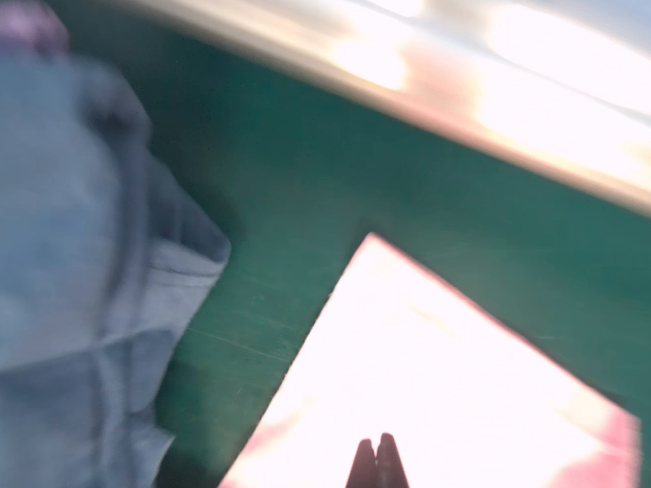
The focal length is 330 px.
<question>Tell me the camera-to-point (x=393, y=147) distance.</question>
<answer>Around 17.8 cm</answer>
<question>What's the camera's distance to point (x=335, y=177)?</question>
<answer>Around 17.9 cm</answer>
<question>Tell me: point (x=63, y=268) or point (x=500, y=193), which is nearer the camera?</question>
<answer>Point (x=63, y=268)</answer>
